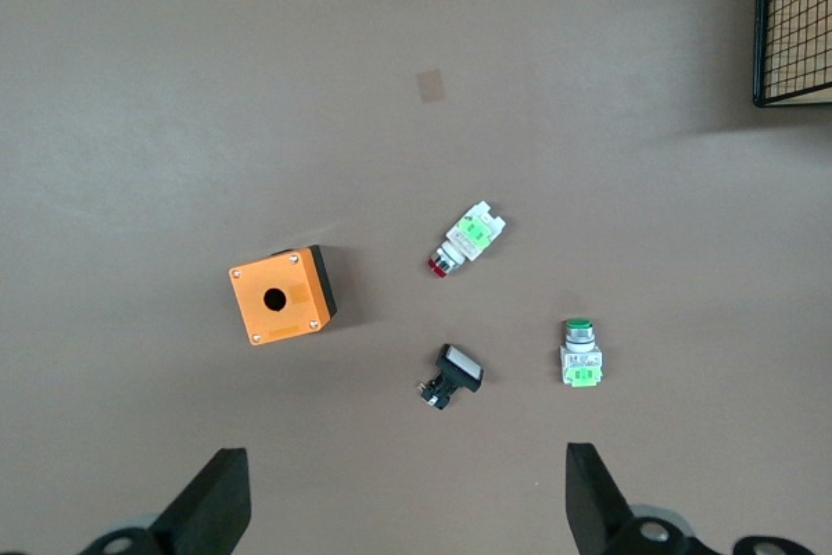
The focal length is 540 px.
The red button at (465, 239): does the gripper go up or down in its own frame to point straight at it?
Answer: up
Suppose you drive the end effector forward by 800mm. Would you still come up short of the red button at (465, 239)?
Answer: no
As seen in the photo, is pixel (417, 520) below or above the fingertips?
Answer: below
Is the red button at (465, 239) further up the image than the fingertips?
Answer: yes
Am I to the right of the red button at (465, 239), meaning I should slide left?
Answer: no
